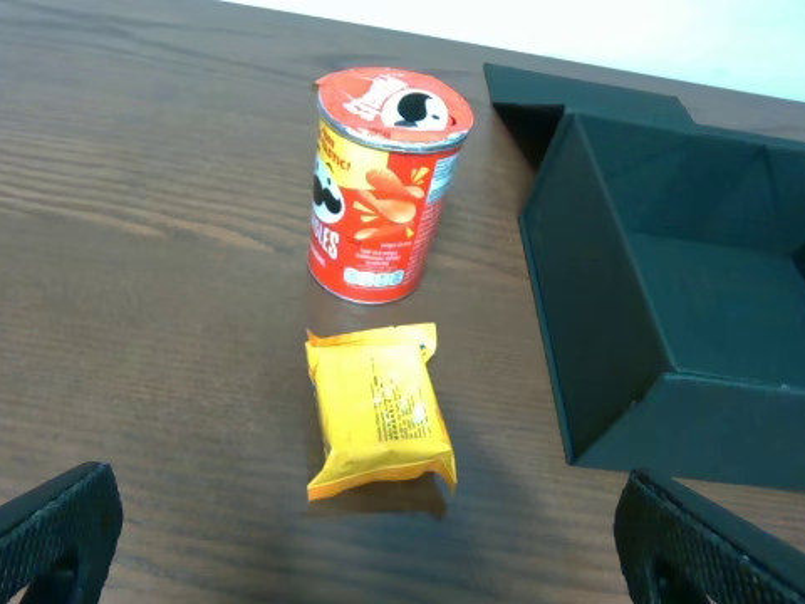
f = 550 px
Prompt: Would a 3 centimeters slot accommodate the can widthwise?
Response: no

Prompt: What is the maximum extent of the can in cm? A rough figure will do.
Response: 12

